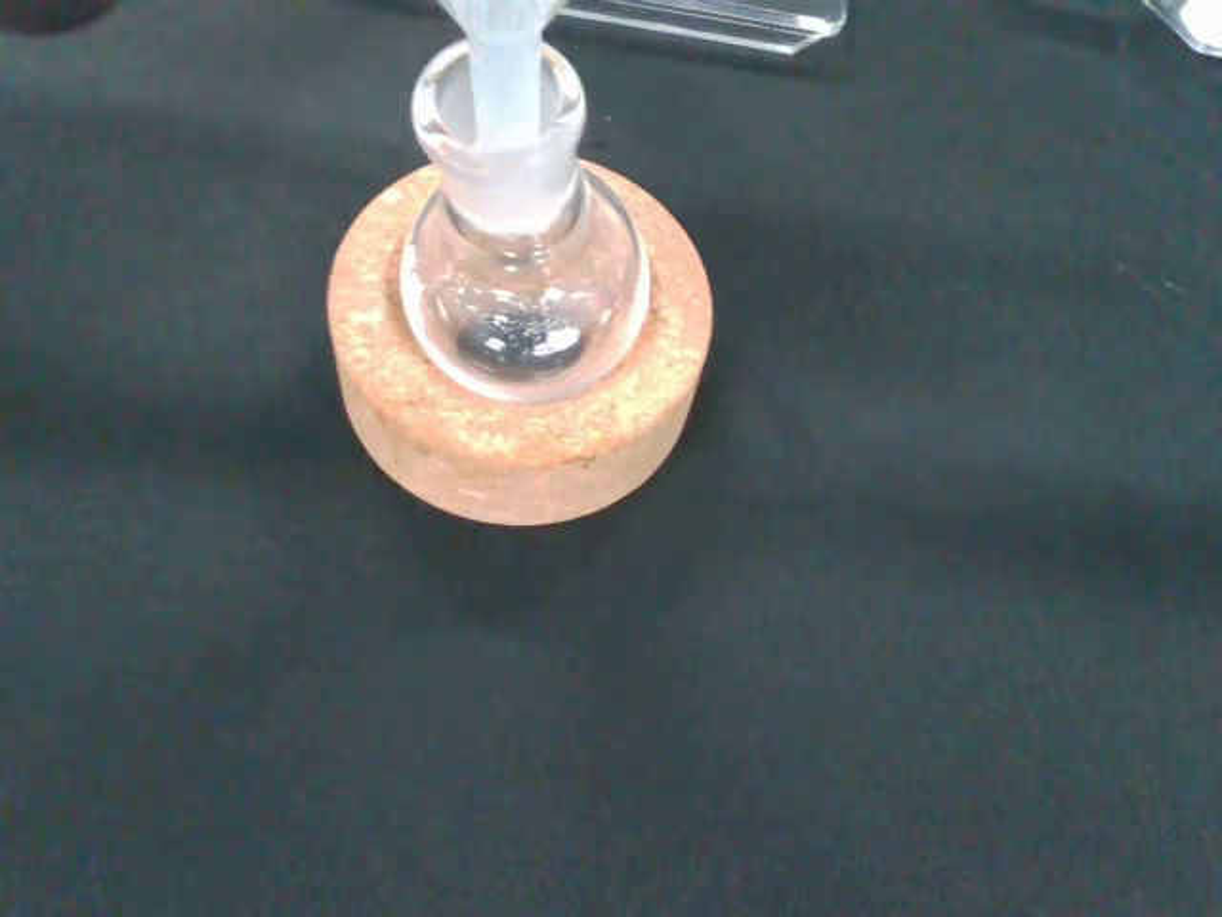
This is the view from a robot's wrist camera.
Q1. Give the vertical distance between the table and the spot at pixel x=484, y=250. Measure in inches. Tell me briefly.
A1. It's 2.0 inches up.

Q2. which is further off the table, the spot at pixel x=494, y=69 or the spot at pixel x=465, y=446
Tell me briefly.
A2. The spot at pixel x=494, y=69 is higher.

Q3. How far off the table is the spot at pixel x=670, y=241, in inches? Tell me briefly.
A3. Its height is 1.2 inches.

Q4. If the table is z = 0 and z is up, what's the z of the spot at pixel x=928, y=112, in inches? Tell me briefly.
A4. Its height is 0.0 inches.

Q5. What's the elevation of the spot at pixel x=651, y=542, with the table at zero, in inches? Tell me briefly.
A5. Its height is 0.0 inches.

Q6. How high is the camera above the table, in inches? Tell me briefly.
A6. The camera is at 8.9 inches.

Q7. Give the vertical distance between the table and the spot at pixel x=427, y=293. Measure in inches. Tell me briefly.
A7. Its height is 1.5 inches.

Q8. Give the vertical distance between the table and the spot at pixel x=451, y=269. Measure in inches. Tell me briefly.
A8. It's 1.7 inches up.

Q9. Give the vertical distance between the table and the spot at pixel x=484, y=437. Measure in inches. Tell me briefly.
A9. It's 1.2 inches up.

